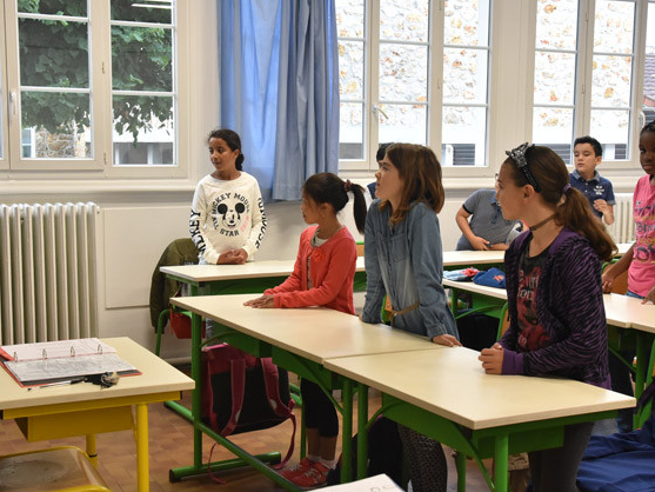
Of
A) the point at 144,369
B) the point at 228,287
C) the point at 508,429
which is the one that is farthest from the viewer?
the point at 228,287

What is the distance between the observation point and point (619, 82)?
6631 mm

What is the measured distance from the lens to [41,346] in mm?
2502

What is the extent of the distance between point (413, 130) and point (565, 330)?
3997mm

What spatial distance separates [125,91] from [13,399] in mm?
3388

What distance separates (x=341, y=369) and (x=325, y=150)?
3270 millimetres

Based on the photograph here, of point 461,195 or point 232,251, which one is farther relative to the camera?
point 461,195

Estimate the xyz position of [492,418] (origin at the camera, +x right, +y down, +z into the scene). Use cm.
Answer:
(35, 36, 178)

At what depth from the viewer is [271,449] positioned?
12.4ft

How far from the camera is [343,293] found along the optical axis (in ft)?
10.9

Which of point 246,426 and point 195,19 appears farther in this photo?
point 195,19

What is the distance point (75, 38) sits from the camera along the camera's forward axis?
4875 mm

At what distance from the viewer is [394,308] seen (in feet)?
9.36

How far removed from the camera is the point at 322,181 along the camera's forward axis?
10.7ft

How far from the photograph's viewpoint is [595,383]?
215 cm

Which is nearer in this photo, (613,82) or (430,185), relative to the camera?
(430,185)

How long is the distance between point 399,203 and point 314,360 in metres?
0.60

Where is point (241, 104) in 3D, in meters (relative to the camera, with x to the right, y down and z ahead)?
(-0.54, -0.89, 5.21)

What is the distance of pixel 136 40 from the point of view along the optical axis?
16.5 ft

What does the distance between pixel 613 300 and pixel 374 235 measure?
1.16m

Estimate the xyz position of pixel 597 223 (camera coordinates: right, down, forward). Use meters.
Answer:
(0.70, -0.06, 2.17)

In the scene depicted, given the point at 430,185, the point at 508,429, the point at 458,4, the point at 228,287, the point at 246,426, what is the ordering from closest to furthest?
1. the point at 508,429
2. the point at 430,185
3. the point at 246,426
4. the point at 228,287
5. the point at 458,4

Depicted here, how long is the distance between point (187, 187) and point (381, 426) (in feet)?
9.30
